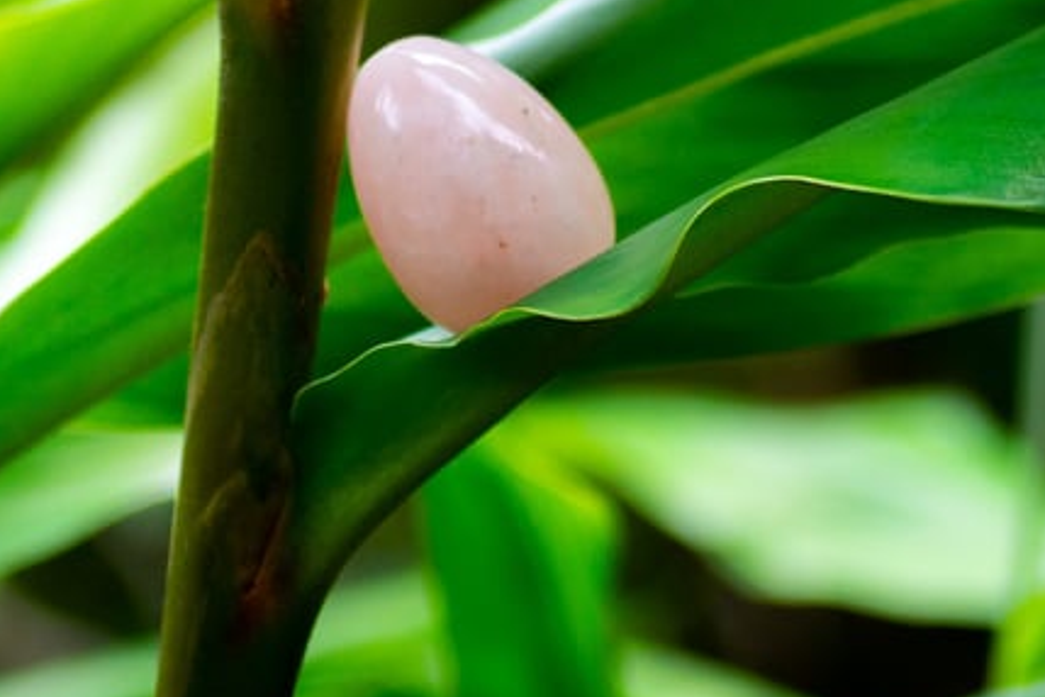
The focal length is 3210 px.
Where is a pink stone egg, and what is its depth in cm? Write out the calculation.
Position in the image: (468, 181)
Endpoints: (378, 52), (541, 283)
Span in the image = √((541 - 378)² + (283 - 52)²) = 283 px
Physical span ≈ 3.8 cm
Depth = focal length × physical span / span in the image = 3210 × 3.8 / 283 = 43.1 cm
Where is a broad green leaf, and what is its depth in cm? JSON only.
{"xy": [627, 76], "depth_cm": 49.1}
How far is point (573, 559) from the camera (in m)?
0.67
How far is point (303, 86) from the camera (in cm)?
42.9
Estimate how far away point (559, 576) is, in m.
0.66
